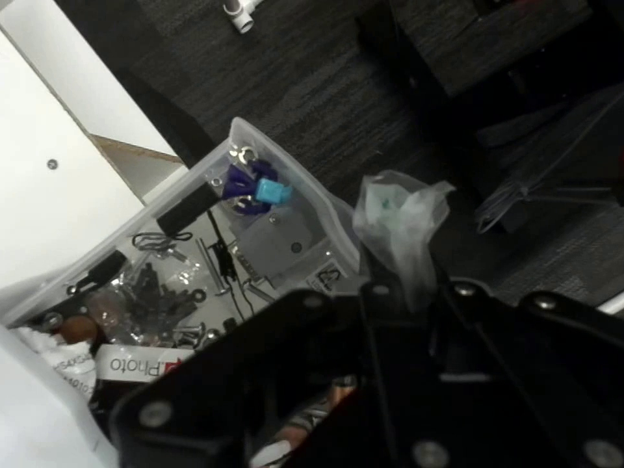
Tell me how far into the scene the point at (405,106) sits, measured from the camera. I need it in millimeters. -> 1141 millimeters
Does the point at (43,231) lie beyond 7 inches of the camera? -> yes
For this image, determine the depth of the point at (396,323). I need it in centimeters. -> 10.4 centimeters
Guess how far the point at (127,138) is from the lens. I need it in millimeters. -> 639 millimeters
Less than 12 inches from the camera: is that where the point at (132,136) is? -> no
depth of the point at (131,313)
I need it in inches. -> 9.5 inches
